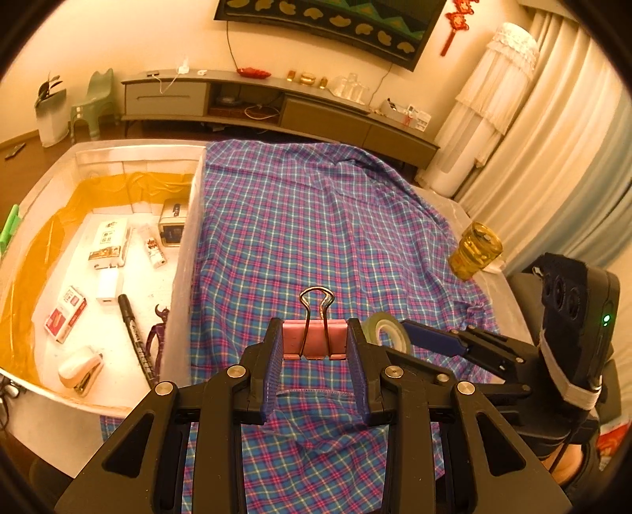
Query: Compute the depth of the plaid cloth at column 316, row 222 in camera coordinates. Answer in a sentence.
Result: The range from the camera to the plaid cloth at column 316, row 222 is 42.4 centimetres.
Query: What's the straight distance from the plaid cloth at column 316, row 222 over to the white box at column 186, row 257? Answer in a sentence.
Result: Between the plaid cloth at column 316, row 222 and the white box at column 186, row 257, the distance is 27.6 centimetres.
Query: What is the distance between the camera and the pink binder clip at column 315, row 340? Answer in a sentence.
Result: The depth at the pink binder clip at column 315, row 340 is 11.7 centimetres.
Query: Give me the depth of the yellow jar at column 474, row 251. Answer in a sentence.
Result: The z-distance from the camera to the yellow jar at column 474, row 251 is 40.1 centimetres.
